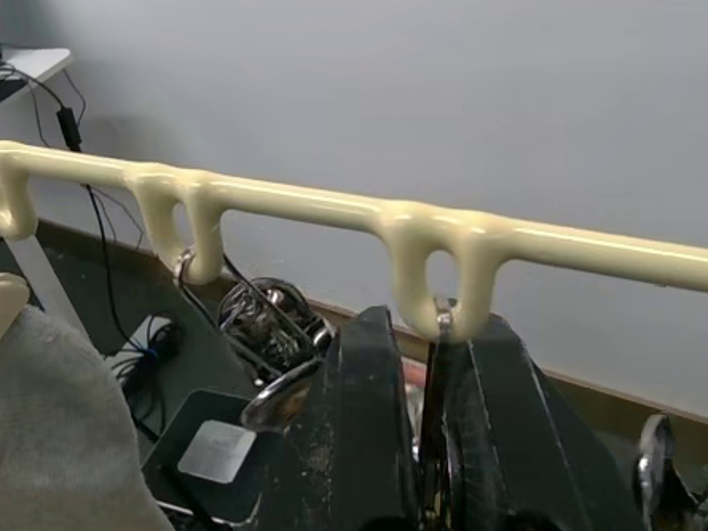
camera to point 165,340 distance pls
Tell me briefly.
Roughly 121.1 centimetres from the viewpoint.
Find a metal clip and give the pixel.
444,313
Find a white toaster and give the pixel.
I can't answer that: there isn't a white toaster in the photo.
